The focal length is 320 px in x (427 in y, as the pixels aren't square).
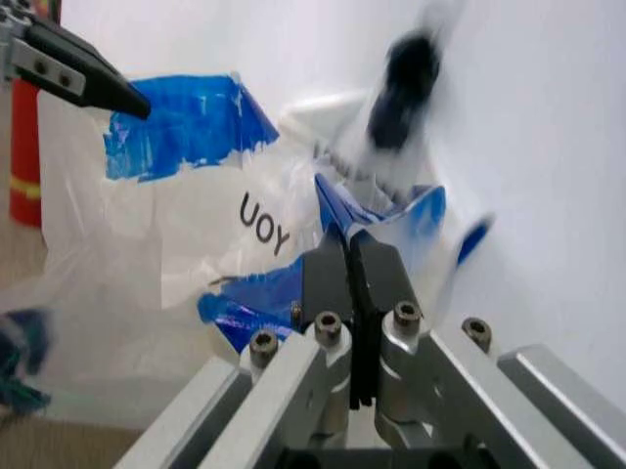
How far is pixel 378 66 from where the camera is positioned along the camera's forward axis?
375 millimetres

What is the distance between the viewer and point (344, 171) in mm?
390

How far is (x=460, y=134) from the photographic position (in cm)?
34.2

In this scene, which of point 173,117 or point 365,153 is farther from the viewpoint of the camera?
point 365,153

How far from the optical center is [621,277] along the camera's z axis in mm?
291

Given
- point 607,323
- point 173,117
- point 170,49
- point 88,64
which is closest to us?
point 88,64

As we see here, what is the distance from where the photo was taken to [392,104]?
0.351 meters

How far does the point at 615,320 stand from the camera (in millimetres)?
296

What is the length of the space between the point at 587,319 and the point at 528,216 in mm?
91

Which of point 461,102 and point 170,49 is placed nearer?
point 461,102

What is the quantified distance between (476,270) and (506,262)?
29 millimetres

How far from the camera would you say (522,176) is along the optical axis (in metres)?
0.321

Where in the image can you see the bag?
[116,235]

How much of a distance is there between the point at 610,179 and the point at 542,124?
6.7 cm

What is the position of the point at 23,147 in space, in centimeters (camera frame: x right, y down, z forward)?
(-75.4, -17.8, 83.1)

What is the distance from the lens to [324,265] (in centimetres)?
11.2

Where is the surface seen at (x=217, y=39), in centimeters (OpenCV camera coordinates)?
(-14.6, -23.5, 50.2)

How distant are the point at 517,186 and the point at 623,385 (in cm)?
16.9
